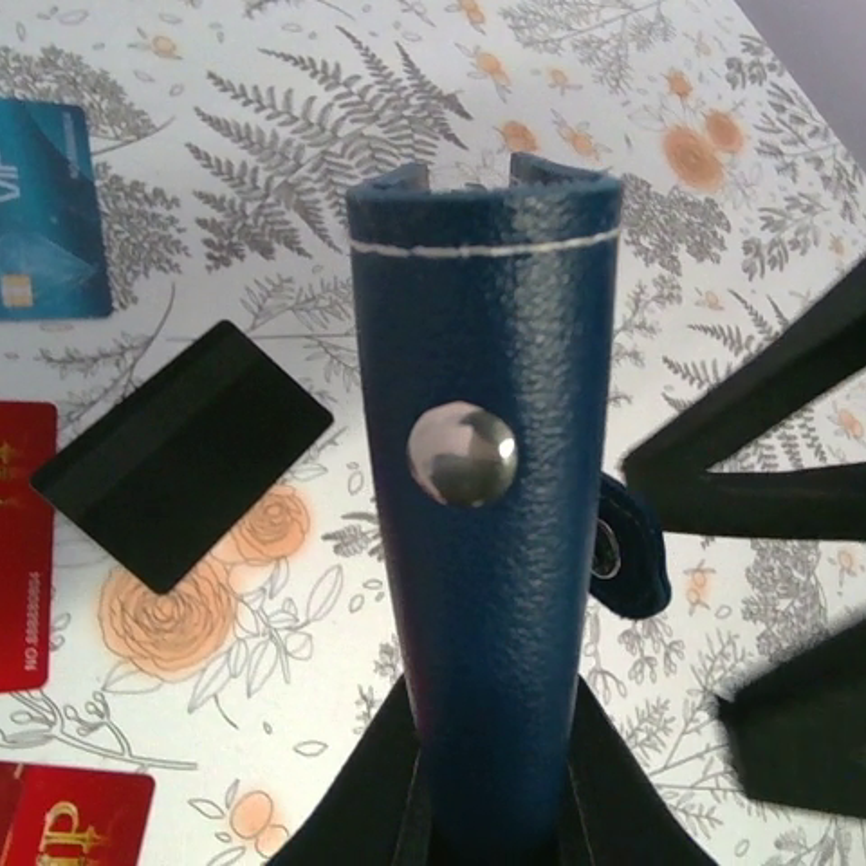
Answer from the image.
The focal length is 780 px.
For someone standing across from the camera and looking straight back at it, is the black card at (183, 451) to the left or right of the blue card at (6, 202)? left
To shrink the gap between the blue card at (6, 202) and the black card at (183, 451), which way in the picture should the blue card at (6, 202) be slid, left or right? right
